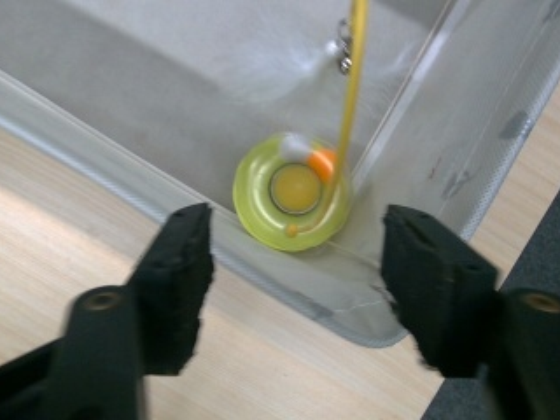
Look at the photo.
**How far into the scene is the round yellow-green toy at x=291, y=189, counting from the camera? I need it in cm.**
The camera is 28.7 centimetres from the round yellow-green toy at x=291, y=189.

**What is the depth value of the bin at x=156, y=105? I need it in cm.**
It's roughly 32.1 centimetres from the lens.

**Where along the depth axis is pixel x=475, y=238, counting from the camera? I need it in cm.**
The camera is 33.2 centimetres from pixel x=475, y=238.

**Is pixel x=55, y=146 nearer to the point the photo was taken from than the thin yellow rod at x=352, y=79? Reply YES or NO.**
YES.

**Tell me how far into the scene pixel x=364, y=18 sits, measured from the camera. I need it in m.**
It's 0.315 metres away.

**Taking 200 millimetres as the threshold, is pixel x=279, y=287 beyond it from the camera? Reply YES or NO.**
NO.

